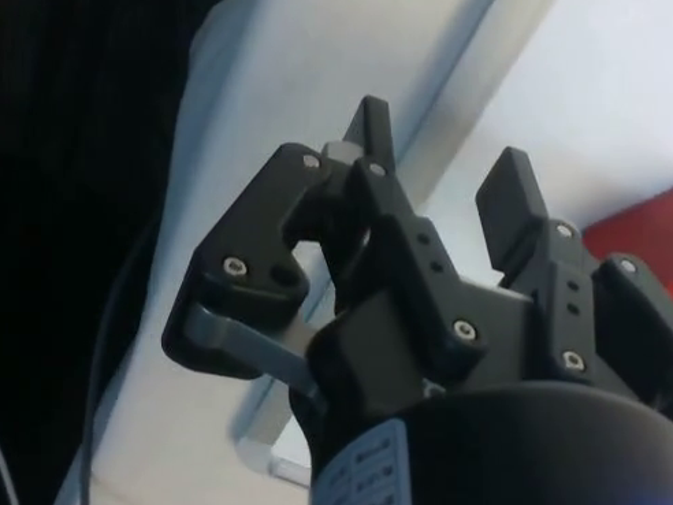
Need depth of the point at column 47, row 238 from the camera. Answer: around 1.35 meters
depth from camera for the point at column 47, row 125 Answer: around 1.25 meters
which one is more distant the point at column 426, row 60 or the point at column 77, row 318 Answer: the point at column 77, row 318
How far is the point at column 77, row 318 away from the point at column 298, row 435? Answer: around 1.06 meters
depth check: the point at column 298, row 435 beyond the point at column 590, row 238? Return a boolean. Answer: true
